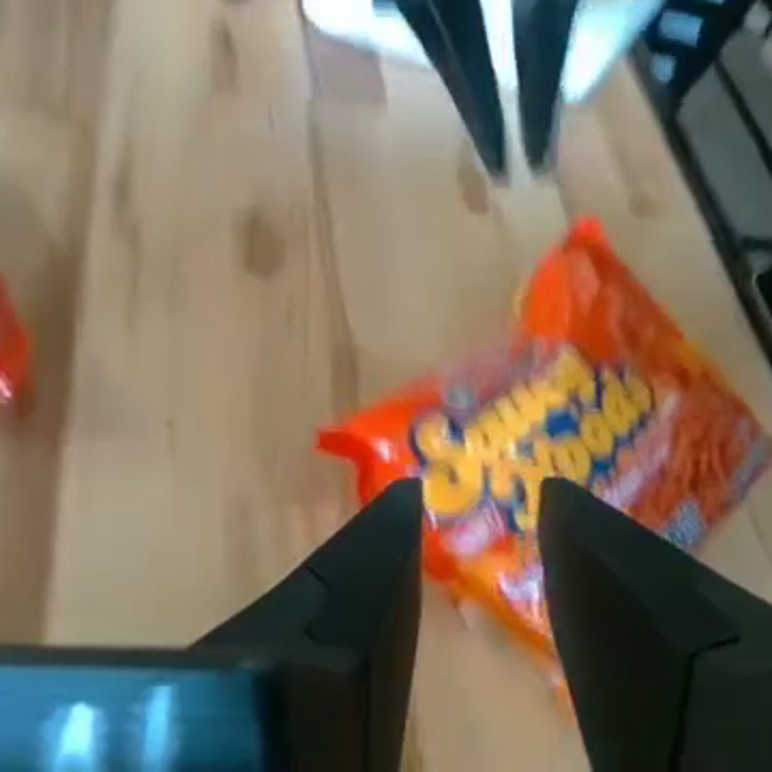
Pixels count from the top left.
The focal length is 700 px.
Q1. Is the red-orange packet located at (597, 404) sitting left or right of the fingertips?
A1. right

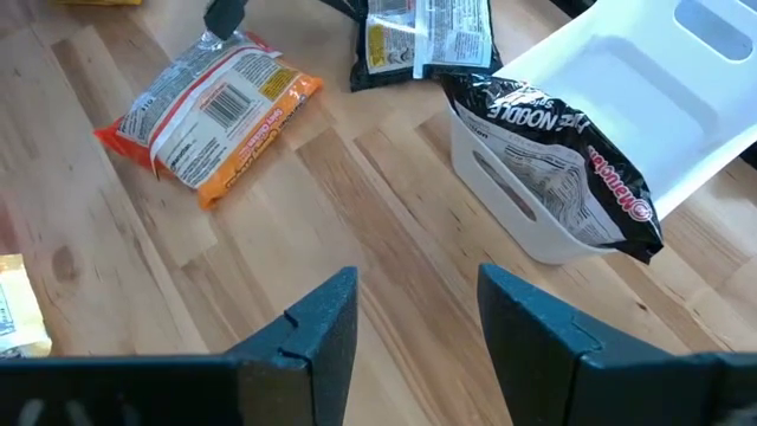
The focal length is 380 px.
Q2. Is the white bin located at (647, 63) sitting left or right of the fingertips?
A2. right

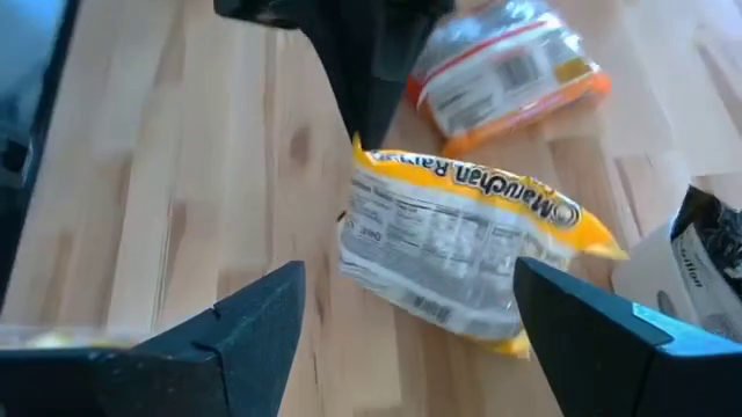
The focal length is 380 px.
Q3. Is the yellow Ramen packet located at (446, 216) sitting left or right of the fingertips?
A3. right

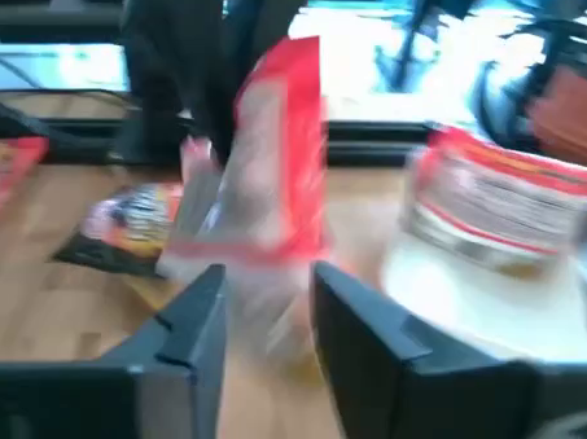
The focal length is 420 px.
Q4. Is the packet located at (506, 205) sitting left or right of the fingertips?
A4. right

